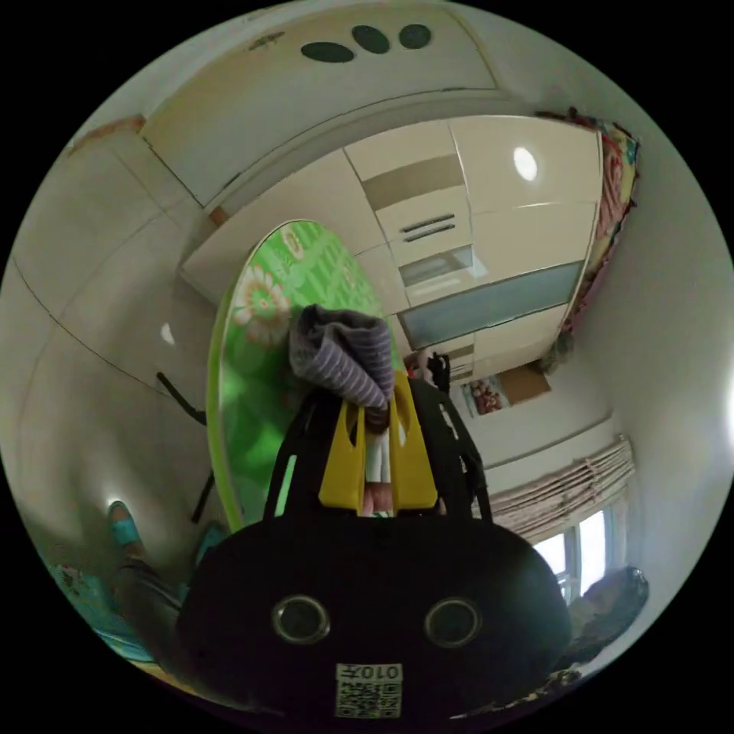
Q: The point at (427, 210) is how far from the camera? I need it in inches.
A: 29.3
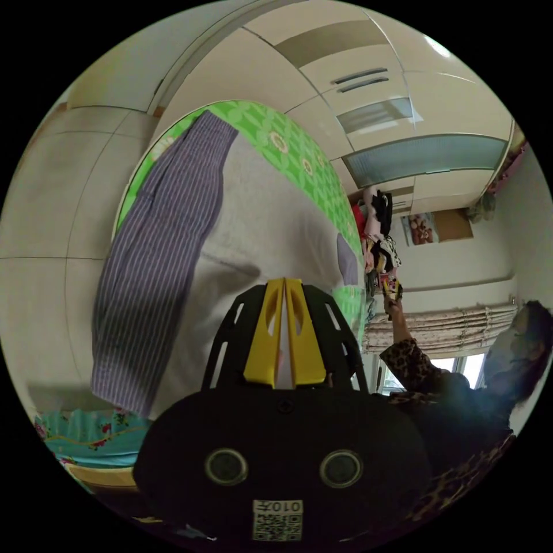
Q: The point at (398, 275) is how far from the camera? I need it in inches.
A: 79.8
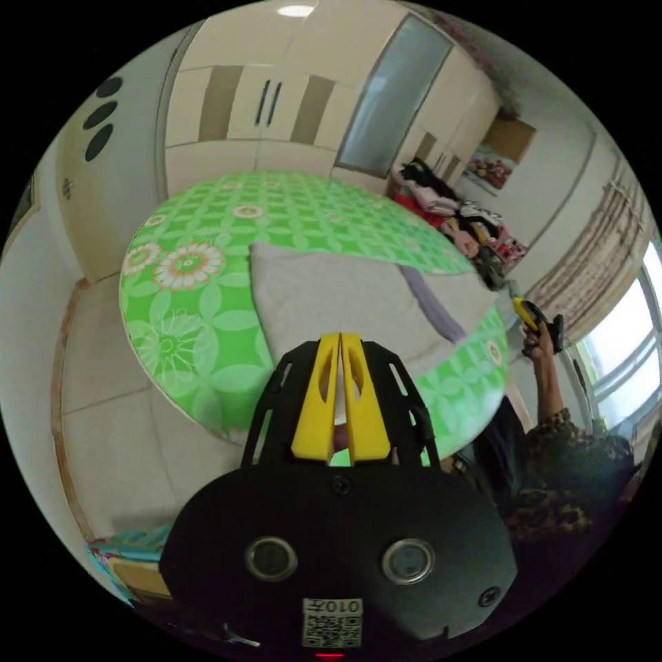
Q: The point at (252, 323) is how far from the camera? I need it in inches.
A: 9.2
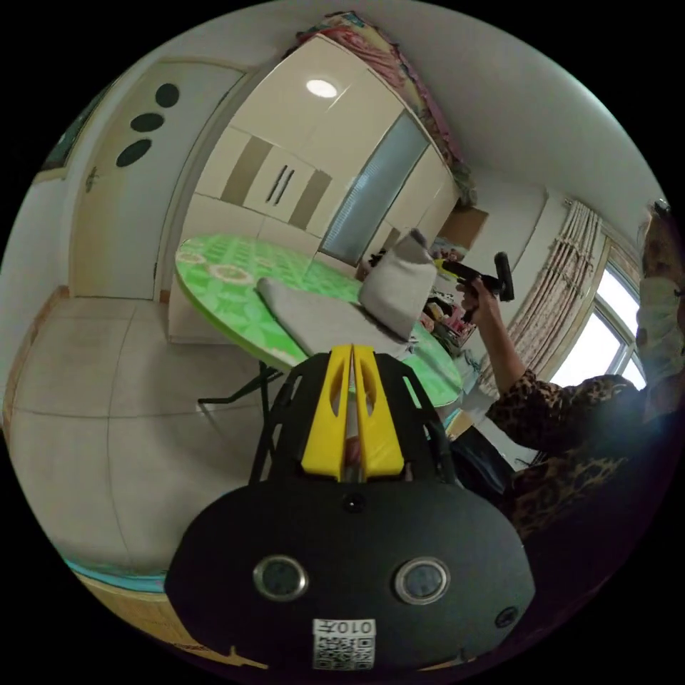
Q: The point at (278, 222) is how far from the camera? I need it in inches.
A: 42.7
